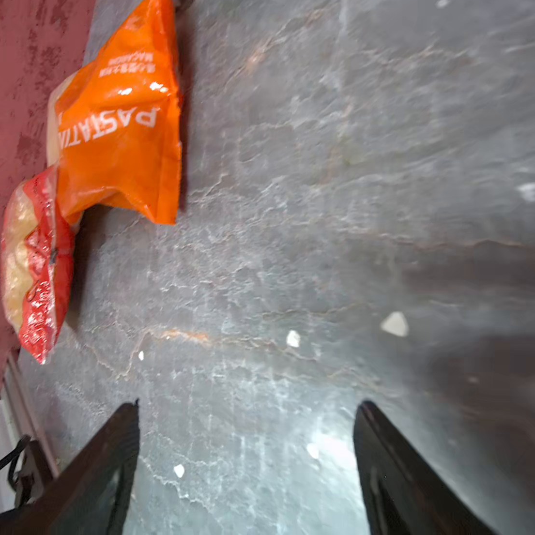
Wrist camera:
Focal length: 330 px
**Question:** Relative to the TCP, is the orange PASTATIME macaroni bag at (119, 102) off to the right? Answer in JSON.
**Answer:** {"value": false}

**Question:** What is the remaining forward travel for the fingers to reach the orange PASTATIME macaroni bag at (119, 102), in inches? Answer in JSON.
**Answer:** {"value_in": 7.9}

